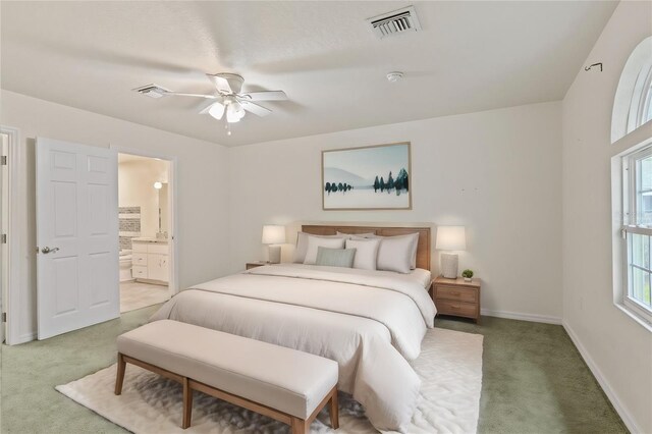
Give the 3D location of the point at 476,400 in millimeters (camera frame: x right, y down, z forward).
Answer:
(1006, 1231, 2135)

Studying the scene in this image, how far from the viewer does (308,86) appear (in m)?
3.00

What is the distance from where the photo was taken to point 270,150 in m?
5.29

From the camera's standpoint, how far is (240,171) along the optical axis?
18.4ft

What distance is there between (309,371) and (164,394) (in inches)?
48.5

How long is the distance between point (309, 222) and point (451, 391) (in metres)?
3.18

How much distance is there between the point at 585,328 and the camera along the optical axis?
2.71 meters

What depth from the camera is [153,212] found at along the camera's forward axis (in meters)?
6.34

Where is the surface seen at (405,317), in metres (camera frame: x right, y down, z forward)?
(0.63, 0.78, 2.49)

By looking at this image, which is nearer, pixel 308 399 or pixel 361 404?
pixel 308 399

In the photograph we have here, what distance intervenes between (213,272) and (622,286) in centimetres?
507

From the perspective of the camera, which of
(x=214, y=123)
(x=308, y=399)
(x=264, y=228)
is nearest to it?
(x=308, y=399)

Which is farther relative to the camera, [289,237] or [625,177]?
[289,237]

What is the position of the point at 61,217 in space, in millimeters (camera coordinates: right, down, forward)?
(-2838, 5, 3424)

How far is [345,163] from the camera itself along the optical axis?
15.3ft

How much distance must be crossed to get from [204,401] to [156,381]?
53 cm

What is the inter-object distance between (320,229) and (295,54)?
9.04 feet

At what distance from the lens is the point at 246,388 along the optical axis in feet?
5.65

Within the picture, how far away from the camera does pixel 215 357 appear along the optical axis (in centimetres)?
190

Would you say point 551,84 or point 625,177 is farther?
point 551,84

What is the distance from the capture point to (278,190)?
17.2 feet

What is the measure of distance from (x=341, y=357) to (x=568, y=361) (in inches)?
82.1

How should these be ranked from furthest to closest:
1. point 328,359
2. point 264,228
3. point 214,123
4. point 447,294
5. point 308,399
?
point 264,228
point 214,123
point 447,294
point 328,359
point 308,399
